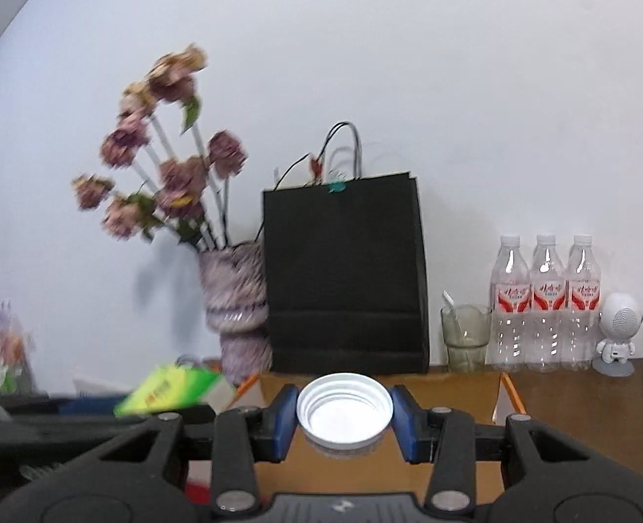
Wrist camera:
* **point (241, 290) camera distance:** 62.2 cm
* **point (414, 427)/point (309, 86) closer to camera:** point (414, 427)
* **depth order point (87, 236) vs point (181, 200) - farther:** point (87, 236)
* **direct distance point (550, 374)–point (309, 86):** 66.8 cm
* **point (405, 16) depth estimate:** 55.6 cm
